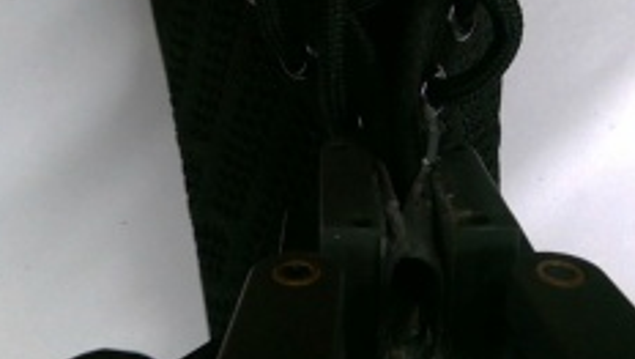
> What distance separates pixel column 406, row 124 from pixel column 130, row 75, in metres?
~0.115 m
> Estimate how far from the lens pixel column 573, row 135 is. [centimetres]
~19.7 cm
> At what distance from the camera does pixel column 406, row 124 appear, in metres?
~0.106 m
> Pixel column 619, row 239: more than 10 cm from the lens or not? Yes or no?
yes
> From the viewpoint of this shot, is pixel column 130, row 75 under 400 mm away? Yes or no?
yes
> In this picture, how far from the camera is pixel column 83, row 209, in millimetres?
~197 mm
